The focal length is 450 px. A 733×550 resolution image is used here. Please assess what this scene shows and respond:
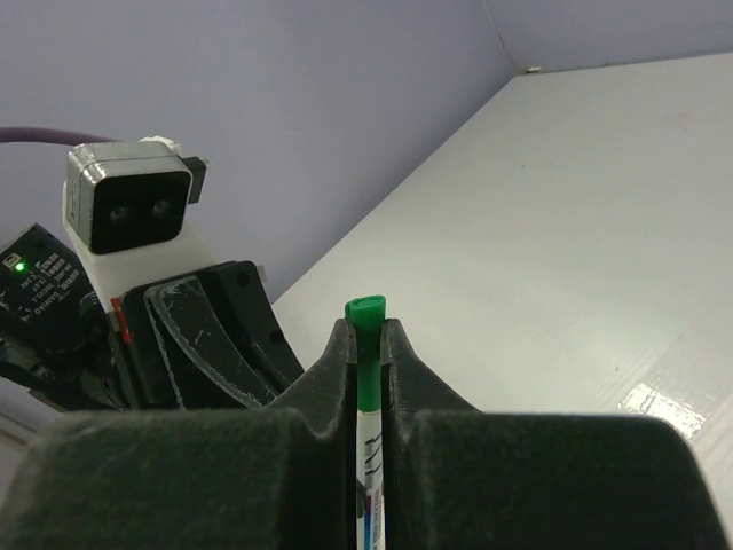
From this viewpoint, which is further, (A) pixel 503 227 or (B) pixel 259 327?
(A) pixel 503 227

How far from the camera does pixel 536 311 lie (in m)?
0.417

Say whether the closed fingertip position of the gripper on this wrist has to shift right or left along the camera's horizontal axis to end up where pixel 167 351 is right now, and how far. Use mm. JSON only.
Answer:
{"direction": "left", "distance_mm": 86}

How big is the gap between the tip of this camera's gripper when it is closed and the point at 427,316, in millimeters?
359

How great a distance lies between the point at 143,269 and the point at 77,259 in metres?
0.067

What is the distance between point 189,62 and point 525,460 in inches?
28.71

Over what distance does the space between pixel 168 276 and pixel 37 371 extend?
101 mm

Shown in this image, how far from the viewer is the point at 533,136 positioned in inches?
25.09

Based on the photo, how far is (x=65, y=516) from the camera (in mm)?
30

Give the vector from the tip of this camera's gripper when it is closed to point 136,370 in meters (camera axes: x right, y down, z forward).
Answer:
(-0.099, 0.022, 0.039)

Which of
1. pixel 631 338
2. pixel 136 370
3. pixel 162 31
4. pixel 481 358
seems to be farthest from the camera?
pixel 162 31

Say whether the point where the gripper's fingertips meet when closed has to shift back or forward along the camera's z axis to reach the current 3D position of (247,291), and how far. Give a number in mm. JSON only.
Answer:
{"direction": "forward", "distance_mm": 62}

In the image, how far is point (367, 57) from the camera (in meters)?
0.727

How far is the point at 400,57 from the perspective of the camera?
29.53 inches

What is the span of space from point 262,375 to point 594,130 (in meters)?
0.542

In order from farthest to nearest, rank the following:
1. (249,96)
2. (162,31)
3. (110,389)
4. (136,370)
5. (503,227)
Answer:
1. (249,96)
2. (162,31)
3. (503,227)
4. (110,389)
5. (136,370)

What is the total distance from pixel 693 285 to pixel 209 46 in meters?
0.654

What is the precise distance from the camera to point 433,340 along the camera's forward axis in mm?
471

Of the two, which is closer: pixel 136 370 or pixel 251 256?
pixel 136 370

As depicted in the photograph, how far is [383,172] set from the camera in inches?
31.62

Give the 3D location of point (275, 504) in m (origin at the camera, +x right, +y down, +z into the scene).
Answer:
(-0.007, 0.016, 0.033)

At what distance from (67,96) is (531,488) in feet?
2.412

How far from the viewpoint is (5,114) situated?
559mm

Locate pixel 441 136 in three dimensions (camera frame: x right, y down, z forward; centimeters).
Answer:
(12.4, -26.6, 82.8)

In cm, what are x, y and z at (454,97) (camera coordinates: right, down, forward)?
(14.5, -33.3, 81.4)

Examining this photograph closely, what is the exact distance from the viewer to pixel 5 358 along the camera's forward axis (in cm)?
23.4
